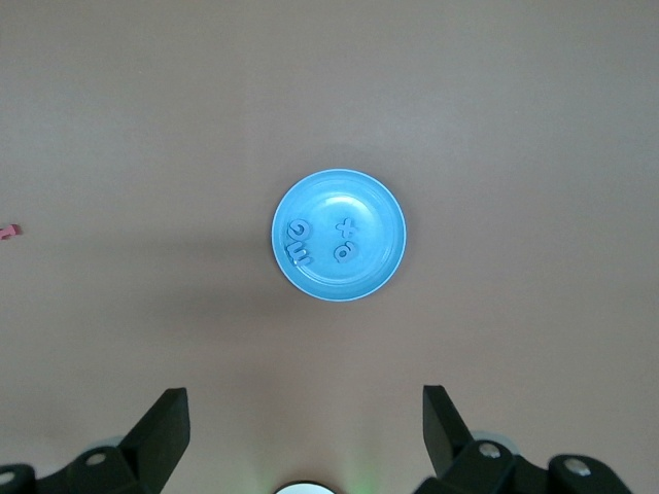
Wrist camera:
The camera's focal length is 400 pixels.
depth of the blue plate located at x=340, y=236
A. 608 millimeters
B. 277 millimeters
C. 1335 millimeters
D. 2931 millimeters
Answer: A
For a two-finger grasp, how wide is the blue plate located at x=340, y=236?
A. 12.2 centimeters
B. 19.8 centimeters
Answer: B
